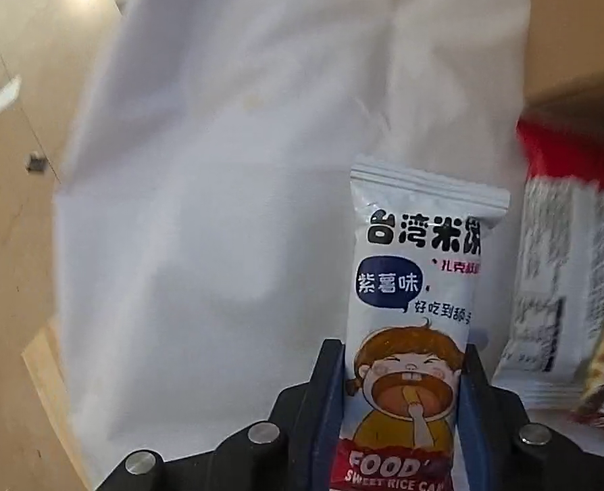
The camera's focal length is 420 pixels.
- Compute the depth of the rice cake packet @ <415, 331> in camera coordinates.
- around 10.1 cm
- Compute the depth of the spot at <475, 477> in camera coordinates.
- around 7.0 cm
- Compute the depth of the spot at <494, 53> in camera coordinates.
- around 15.4 cm
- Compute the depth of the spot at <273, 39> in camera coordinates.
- around 18.1 cm
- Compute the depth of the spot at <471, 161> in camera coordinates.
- around 14.9 cm
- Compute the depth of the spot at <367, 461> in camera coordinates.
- around 10.5 cm
